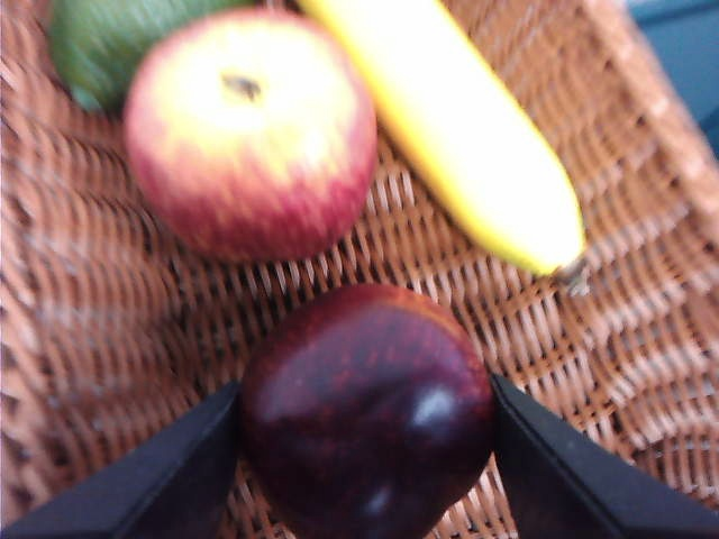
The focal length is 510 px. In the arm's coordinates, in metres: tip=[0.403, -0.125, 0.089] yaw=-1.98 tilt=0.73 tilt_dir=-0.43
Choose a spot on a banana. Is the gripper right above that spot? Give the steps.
Banana: pixel (447, 111)
Going straight down, the gripper lands at: (371, 392)
Gap right in the picture ~ 0.025 m
Gap up in the picture ~ 0.088 m
Picture right, in the arm's axes = (cos(yaw), sin(yaw)) = (cos(-1.98), sin(-1.98)) = (-0.398, -0.917)
Picture up, in the arm's axes = (-sin(yaw), cos(yaw)) = (0.917, -0.398)
Move = gap right * picture right + gap up * picture up = 0.025 * (-0.398, -0.917) + 0.088 * (0.917, -0.398) = (0.071, -0.058) m
Goal = tip + move = (0.403, -0.125) + (0.071, -0.058) = (0.474, -0.183) m
Distance to move = sqrt(0.071**2 + (-0.058)**2) = 0.092 m
Lined up (within 0.02 m)? 0.092 >= 0.02, so no
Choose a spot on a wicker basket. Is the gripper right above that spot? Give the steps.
Wicker basket: pixel (126, 326)
Going straight down, the gripper lands at: (371, 392)
Gap right in the picture ~ -0.071 m
Gap up in the picture ~ 0.024 m
Picture right, in the arm's axes = (cos(yaw), sin(yaw)) = (cos(-1.98), sin(-1.98)) = (-0.398, -0.917)
Picture up, in the arm's axes = (-sin(yaw), cos(yaw)) = (0.917, -0.398)
Move = gap right * picture right + gap up * picture up = -0.071 * (-0.398, -0.917) + 0.024 * (0.917, -0.398) = (0.050, 0.056) m
Goal = tip + move = (0.403, -0.125) + (0.050, 0.056) = (0.453, -0.069) m
Distance to move = sqrt(0.050**2 + 0.056**2) = 0.075 m
Lined up (within 0.02 m)? 0.075 >= 0.02, so no
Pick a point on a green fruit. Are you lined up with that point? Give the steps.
Green fruit: pixel (101, 38)
Going straight down, the gripper lands at: (371, 392)
Gap right in the picture ~ -0.081 m
Gap up in the picture ~ 0.107 m
Picture right, in the arm's axes = (cos(yaw), sin(yaw)) = (cos(-1.98), sin(-1.98)) = (-0.398, -0.917)
Picture up, in the arm's axes = (-sin(yaw), cos(yaw)) = (0.917, -0.398)
Move = gap right * picture right + gap up * picture up = -0.081 * (-0.398, -0.917) + 0.107 * (0.917, -0.398) = (0.130, 0.032) m
Goal = tip + move = (0.403, -0.125) + (0.130, 0.032) = (0.533, -0.093) m
Distance to move = sqrt(0.130**2 + 0.032**2) = 0.134 m
Lined up (within 0.02 m)? 0.134 >= 0.02, so no
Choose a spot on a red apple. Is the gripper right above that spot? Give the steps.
Red apple: pixel (251, 124)
Going straight down, the gripper lands at: (371, 392)
Gap right in the picture ~ -0.029 m
Gap up in the picture ~ 0.063 m
Picture right, in the arm's axes = (cos(yaw), sin(yaw)) = (cos(-1.98), sin(-1.98)) = (-0.398, -0.917)
Picture up, in the arm's axes = (-sin(yaw), cos(yaw)) = (0.917, -0.398)
Move = gap right * picture right + gap up * picture up = -0.029 * (-0.398, -0.917) + 0.063 * (0.917, -0.398) = (0.069, 0.002) m
Goal = tip + move = (0.403, -0.125) + (0.069, 0.002) = (0.472, -0.123) m
Distance to move = sqrt(0.069**2 + 0.002**2) = 0.069 m
Lined up (within 0.02 m)? 0.069 >= 0.02, so no
